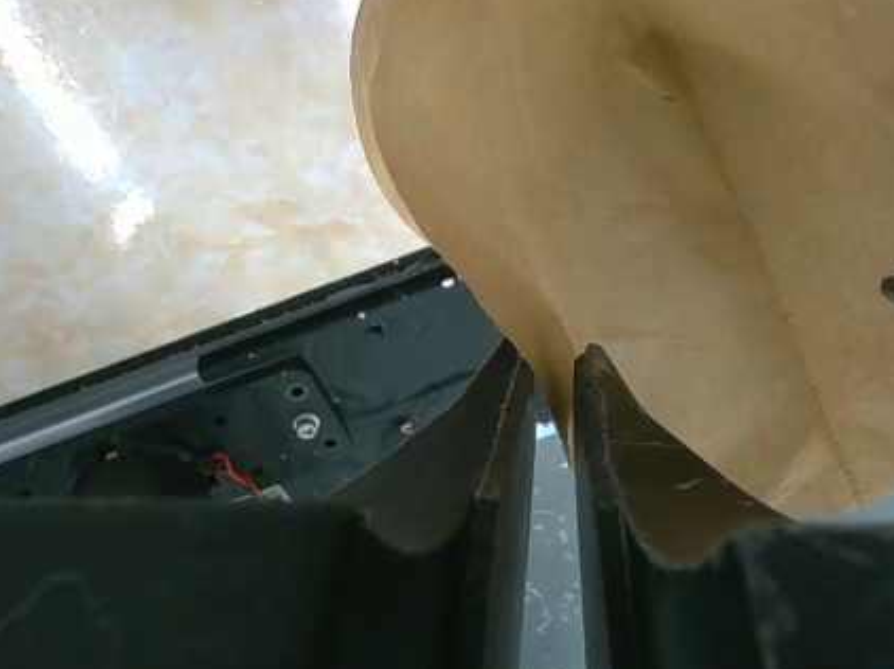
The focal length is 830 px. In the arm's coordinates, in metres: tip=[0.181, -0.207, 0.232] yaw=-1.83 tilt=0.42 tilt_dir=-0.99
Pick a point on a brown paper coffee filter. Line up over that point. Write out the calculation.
Brown paper coffee filter: at (704, 153)
Spot straight below the gripper: (398, 23)
Gap right in the picture ≈ 0.041 m
Gap up in the picture ≈ 0.024 m (as if seen from straight overhead; perspective puts the point's pixel below the landing spot)
Picture right, in the arm's axes = (cos(yaw), sin(yaw)) = (cos(-1.83), sin(-1.83)) = (-0.256, -0.967)
Picture up, in the arm's axes = (-sin(yaw), cos(yaw)) = (0.967, -0.256)
Move = gap right · picture right + gap up · picture up = 0.041 · (-0.256, -0.967) + 0.024 · (0.967, -0.256) = (0.013, -0.046) m
New position = tip + move = (0.181, -0.207) + (0.013, -0.046) = (0.194, -0.253) m
Length of the move = √(0.013² + (-0.046)²) = 0.048 m
Already lined up (within 0.02 m)? 0.048 ≥ 0.02, so no
